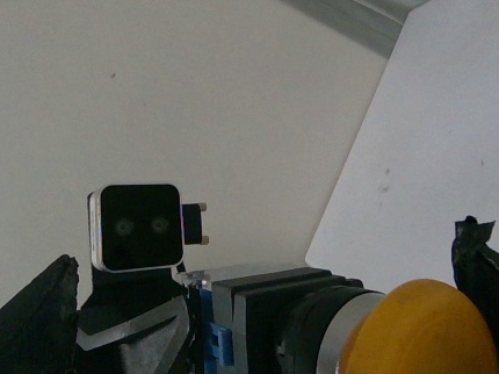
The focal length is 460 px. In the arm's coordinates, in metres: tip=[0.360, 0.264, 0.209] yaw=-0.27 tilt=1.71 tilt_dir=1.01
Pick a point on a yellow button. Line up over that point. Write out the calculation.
Yellow button: at (419, 362)
Going straight down, the gripper lands at: (334, 300)
Offset right in the image ≈ 0.007 m
Offset up in the image ≈ -0.029 m
Image right, in the arm's axes = (cos(yaw), sin(yaw)) = (cos(-0.27), sin(-0.27)) = (0.964, -0.267)
Image up, in the arm's axes = (-sin(yaw), cos(yaw)) = (0.267, 0.964)
Move = offset right × image right + offset up × image up = 0.007 × (0.964, -0.267) + (-0.029) × (0.267, 0.964) = (-0.001, -0.030) m
Target = tip + move = (0.360, 0.264) + (-0.001, -0.030) = (0.359, 0.234) m
Length of the move = √((-0.001)² + (-0.030)²) = 0.030 m
Lined up before moving (within 0.02 m)? 0.030 ≥ 0.02, so no
